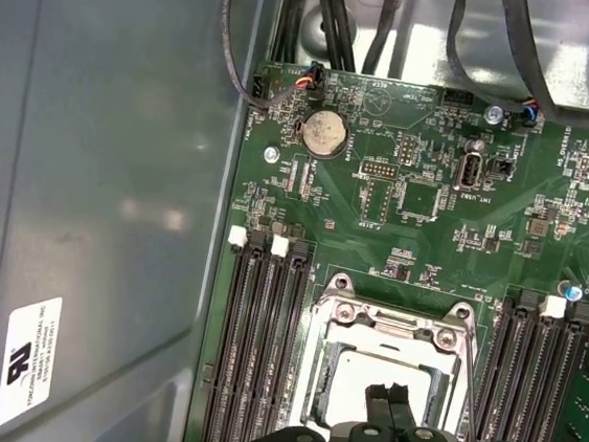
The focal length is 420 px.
Prompt: Estimate the distance from the camera to pixel (241, 384). Reply in plain English.
Response: I'd estimate 20.4 centimetres.

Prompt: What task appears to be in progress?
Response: A gripper appears to be working at the processor socket of a computer motherboard.

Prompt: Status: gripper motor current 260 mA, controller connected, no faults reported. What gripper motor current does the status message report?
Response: 260 mA

Prompt: Estimate the camera's range to pixel (559, 283). Reply in plain English.
Response: Close to 17.6 centimetres.

Prompt: Looking at this photo, is pixel (546, 93) or pixel (402, 308) farther from where the picture was taken? Reply in plain English.
Response: That would be pixel (402, 308).

Prompt: The point located at (391, 326) is how far from the camera? Reply in plain English.
Response: The depth is 18.5 centimetres.

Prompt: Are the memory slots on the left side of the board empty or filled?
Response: The memory slots on the left side appear to be empty.

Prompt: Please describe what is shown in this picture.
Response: The picture shows a green circuit board inside a grey metal chassis, with a processor socket, memory slots, a round coin-cell battery and several dark cables, while part of a black gripper is visible at the bottom edge.

